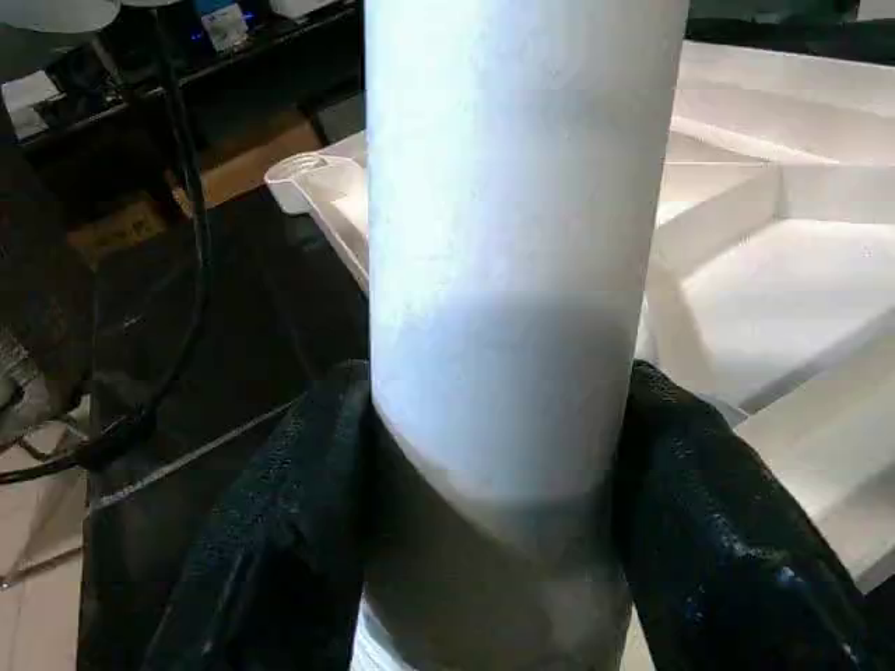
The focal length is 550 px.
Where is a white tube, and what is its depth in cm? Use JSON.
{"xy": [518, 115], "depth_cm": 6.0}
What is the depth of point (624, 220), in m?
0.07
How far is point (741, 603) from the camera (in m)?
0.06
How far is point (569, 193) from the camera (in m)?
0.06
